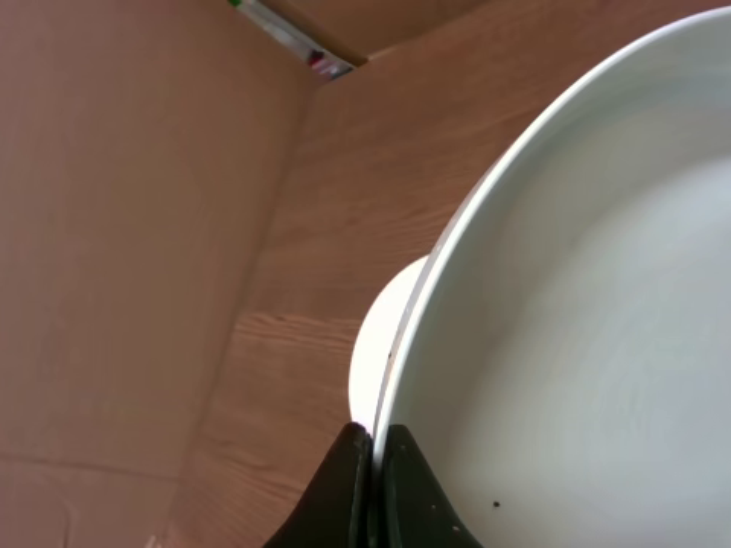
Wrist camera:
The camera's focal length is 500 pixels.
Between the surface at (482, 81) and the white plate located at (648, 305), the lens is nearest to the white plate located at (648, 305).
Judging by eye, the surface at (265, 524) is 49.3 cm from the camera.
distance from the surface at (265, 524) to the white plate located at (648, 305) is roughly 47.3 cm
